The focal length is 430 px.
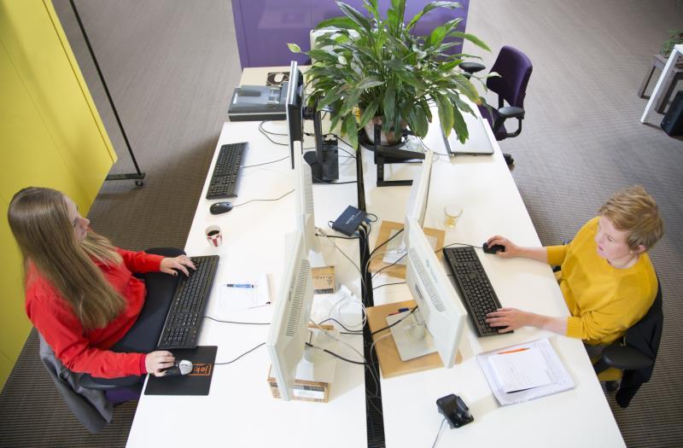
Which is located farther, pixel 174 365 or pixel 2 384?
pixel 2 384

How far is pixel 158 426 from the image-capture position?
4.63 ft

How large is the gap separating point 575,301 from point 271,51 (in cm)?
322

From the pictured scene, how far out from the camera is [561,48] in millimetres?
4801

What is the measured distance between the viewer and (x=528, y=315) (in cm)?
163

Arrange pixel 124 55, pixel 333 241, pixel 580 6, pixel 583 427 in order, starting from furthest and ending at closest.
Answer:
pixel 580 6 → pixel 124 55 → pixel 333 241 → pixel 583 427

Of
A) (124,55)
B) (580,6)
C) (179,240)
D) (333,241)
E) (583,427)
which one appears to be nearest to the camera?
(583,427)

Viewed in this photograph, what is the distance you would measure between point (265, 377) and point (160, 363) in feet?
1.20

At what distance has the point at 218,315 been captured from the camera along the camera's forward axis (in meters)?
1.70

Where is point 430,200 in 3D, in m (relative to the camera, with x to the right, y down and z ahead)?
(0.45, -0.12, 2.18)

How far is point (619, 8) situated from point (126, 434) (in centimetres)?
682

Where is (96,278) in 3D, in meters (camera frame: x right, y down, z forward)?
(-0.85, 0.19, 1.50)

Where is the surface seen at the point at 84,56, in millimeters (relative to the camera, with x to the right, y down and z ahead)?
(-2750, -1794, 4613)

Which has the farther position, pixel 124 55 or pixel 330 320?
pixel 124 55

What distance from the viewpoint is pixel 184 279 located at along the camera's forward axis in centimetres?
181

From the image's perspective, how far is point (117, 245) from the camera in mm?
2906

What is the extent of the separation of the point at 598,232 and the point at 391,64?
1.05 m

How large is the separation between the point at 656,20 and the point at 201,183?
5650 millimetres

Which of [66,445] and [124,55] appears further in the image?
[124,55]

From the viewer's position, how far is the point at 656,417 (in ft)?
6.88

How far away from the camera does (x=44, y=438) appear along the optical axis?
2072 mm

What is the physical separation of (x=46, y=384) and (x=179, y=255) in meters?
1.17

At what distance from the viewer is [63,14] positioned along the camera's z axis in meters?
5.23
